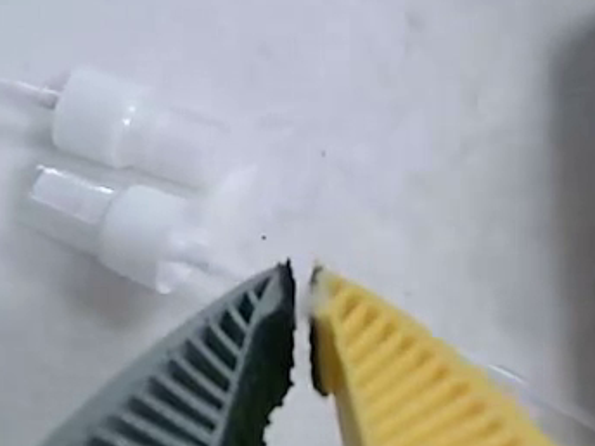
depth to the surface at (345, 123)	26.1 cm
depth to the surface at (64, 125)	25.1 cm
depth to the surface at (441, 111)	26.1 cm
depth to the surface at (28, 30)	28.5 cm
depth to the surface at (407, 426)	10.3 cm
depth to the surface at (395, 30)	27.5 cm
